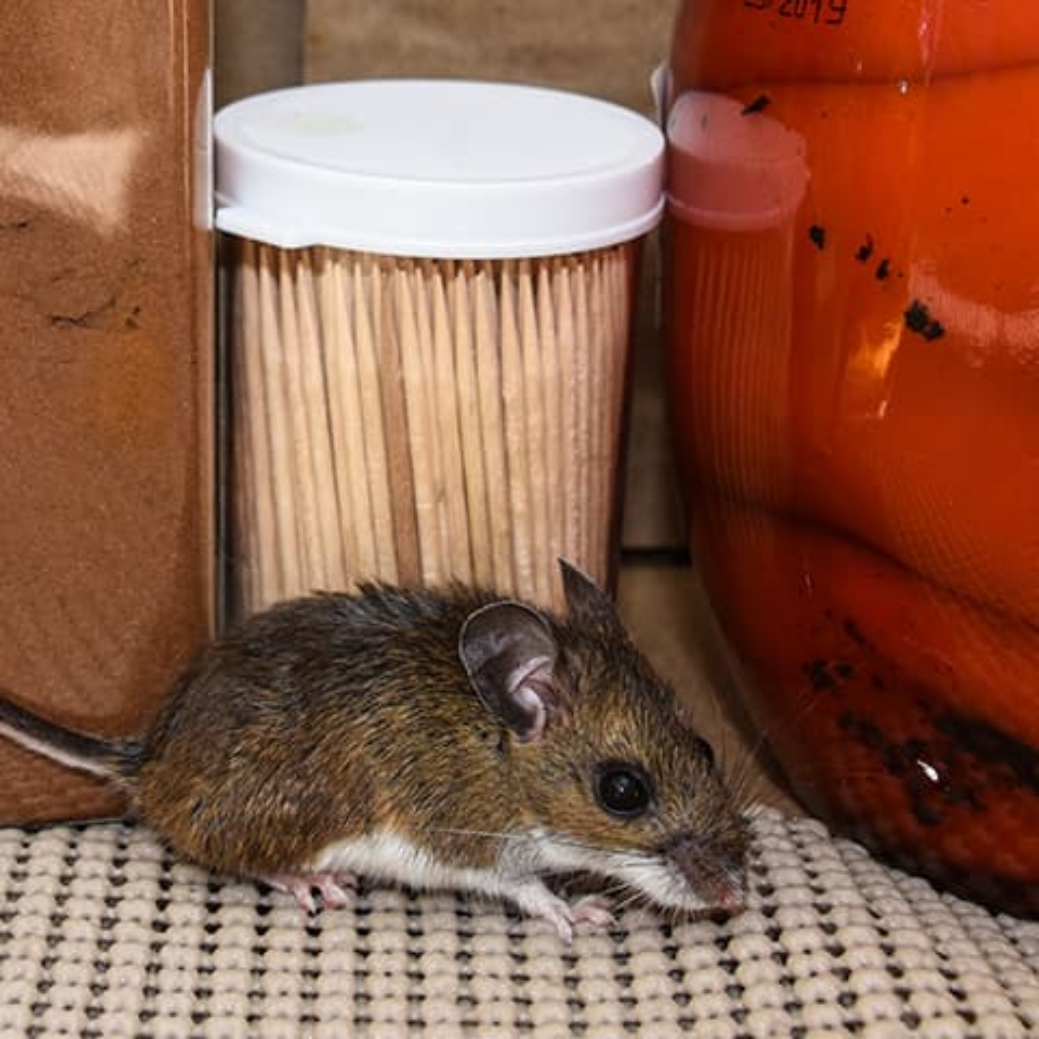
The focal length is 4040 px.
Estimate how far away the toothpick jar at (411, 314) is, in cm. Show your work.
Endpoints: (438, 79), (438, 582)
Actual size ≈ 5.6 cm
Apparent size = 582 − 79 = 503 px
Distance = focal length × actual size / apparent size = 4040 × 5.6 / 503 = 45.0 cm
